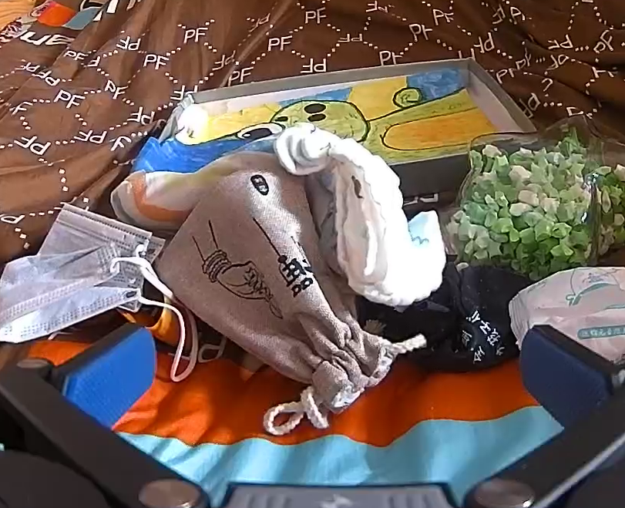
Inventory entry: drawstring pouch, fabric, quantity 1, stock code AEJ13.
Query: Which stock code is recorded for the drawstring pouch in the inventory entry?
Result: The recorded stock code is AEJ13.
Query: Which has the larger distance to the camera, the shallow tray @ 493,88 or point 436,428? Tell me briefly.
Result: Farther: the shallow tray @ 493,88
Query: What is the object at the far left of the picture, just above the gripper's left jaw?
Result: It is a pleated disposable face mask with ear loops.
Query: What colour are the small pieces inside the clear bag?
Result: The small pieces are various shades of green, with some nearly white.
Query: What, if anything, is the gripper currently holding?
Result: Nothing.
